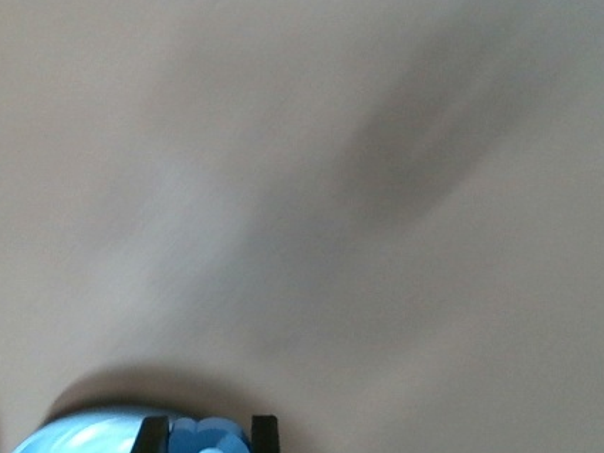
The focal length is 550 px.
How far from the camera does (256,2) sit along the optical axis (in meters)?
0.196

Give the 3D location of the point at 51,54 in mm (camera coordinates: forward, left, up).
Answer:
(212, 100, 69)

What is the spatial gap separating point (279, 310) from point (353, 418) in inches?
2.61

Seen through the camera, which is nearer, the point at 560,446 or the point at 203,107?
the point at 203,107

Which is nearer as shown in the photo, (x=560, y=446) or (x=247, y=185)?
(x=247, y=185)

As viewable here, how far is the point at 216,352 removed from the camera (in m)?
0.257

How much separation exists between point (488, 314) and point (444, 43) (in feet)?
0.358

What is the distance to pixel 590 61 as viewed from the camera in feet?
0.630

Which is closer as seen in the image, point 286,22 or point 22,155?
point 286,22

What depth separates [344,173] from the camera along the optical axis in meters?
0.217

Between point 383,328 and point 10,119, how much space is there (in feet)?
0.603

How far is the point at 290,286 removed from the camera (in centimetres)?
23.9

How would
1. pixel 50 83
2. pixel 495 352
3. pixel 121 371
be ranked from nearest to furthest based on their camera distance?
pixel 50 83
pixel 495 352
pixel 121 371

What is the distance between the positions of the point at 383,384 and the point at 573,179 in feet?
0.380

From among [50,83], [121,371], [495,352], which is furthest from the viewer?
[121,371]

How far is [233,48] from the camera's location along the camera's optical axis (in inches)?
8.01

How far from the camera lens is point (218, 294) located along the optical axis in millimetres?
245

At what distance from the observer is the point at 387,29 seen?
0.641 ft

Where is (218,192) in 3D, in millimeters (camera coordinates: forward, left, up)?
(226, 35, 14)

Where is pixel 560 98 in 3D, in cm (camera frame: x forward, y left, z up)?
(19.8, -8.8, 4.3)

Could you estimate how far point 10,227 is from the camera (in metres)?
0.247

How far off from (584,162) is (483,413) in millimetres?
117

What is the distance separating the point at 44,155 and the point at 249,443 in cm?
15.8
